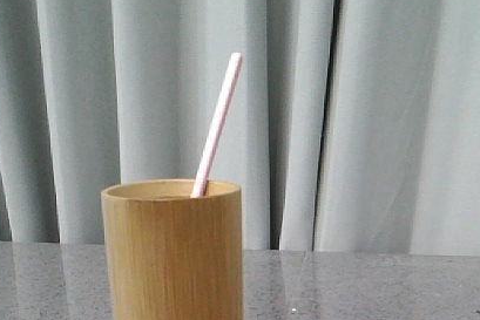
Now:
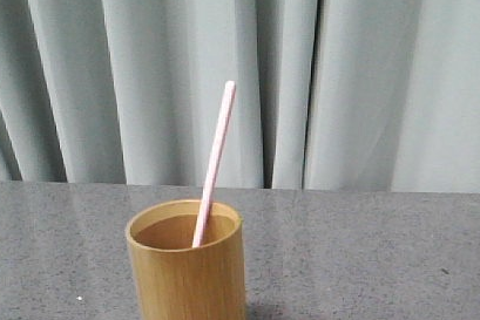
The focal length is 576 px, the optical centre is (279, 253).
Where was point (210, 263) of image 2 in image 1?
[201, 223]
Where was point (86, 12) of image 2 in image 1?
[97, 70]
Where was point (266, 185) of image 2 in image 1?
[273, 247]
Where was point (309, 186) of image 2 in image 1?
[319, 249]
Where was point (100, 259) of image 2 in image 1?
[80, 298]
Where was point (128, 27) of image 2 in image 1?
[138, 78]
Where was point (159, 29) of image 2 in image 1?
[168, 85]
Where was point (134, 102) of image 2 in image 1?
[137, 155]
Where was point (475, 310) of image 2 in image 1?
out of view
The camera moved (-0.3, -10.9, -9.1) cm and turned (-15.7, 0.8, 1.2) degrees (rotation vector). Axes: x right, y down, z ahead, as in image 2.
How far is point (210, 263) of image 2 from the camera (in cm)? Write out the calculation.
Match in image 1: (201, 223)
Lens distortion: small
Without the rotation = (201, 223) rotated by (15.7, -0.8, -1.2) degrees = (186, 60)
Shift in y = 60 - 263 = -203 px
Pixels from centre = 60 - 253 = -193 px
Depth = (focal length * move down - pixels from centre * move ahead) / shift = (576 * (-10.9) - (-193) * (-9.1)) / (-203) = (-6278.4 - 1756.3) / (-203) = -8034.7 / (-203) = 39.6 cm
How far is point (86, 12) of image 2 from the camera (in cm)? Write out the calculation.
Match in image 1: (97, 70)
Lens distortion: small
Without the rotation = (97, 70) rotated by (15.7, -0.8, -1.2) degrees = (56, -122)
Shift in y = -122 - 12 = -134 px
Pixels from centre = -122 - 253 = -375 px
Depth = (focal length * move down - pixels from centre * move ahead) / shift = (576 * (-10.9) - (-375) * (-9.1)) / (-134) = (-6278.4 - 3412.5) / (-134) = -9690.9 / (-134) = 72.3 cm
